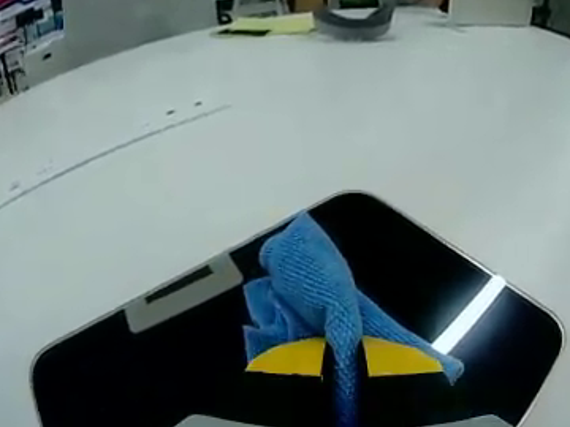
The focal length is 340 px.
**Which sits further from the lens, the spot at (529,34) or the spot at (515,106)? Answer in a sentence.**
Of the spot at (515,106) and the spot at (529,34), the more distant from the viewpoint is the spot at (529,34).

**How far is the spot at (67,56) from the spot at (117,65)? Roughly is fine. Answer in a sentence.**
A string stretched from the spot at (67,56) to the spot at (117,65) would measure 10 inches.

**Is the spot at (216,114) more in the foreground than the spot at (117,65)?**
yes

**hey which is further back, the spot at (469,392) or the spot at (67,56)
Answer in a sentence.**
Ranking the spot at (469,392) and the spot at (67,56) by depth, the farther comes out as the spot at (67,56).

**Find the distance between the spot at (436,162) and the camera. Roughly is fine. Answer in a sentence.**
The spot at (436,162) lies at roughly 9 inches from the camera.

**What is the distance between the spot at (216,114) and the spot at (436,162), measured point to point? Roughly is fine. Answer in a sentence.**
Taking depth into account, the spot at (216,114) and the spot at (436,162) are 9 inches apart.

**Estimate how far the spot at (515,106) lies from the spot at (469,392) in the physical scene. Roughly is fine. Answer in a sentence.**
The direct distance between the spot at (469,392) and the spot at (515,106) works out to 14 inches.

